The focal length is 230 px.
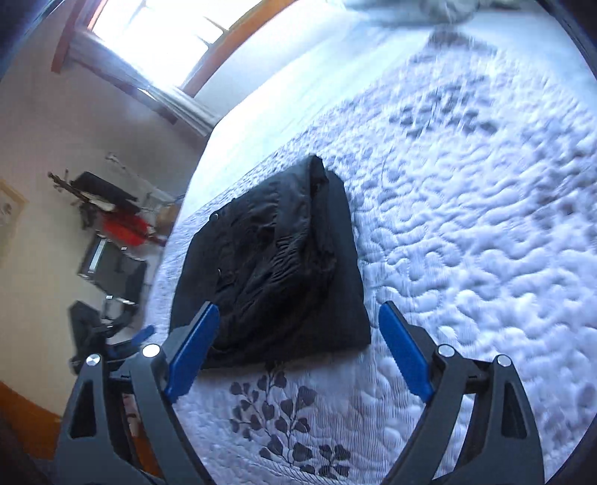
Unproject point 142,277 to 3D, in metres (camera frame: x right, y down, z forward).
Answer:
(-1.364, 0.274, 1.626)

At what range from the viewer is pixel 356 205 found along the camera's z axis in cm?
27.4

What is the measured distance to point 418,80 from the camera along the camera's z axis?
11.54 inches

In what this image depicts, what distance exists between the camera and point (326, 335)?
172 millimetres

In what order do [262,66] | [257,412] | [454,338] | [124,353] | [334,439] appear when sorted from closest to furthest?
[454,338] → [334,439] → [257,412] → [124,353] → [262,66]

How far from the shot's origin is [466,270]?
0.148 metres

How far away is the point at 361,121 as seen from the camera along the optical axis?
1.188 feet

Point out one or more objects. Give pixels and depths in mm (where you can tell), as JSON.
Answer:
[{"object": "dark chair", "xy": [112, 269], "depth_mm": 1460}, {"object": "pants", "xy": [276, 261]}]

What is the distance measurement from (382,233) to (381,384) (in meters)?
0.147

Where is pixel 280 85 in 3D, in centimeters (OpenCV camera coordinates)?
(-9.4, -76.2, 89.5)

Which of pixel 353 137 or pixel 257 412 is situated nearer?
pixel 257 412

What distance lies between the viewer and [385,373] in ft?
0.528

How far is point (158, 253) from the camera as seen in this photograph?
2170 millimetres

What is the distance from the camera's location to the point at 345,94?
0.456 m

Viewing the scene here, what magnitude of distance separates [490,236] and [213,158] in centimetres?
114.0

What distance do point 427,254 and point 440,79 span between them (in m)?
0.323

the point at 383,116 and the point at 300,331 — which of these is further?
the point at 383,116

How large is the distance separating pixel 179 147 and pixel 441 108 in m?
2.498
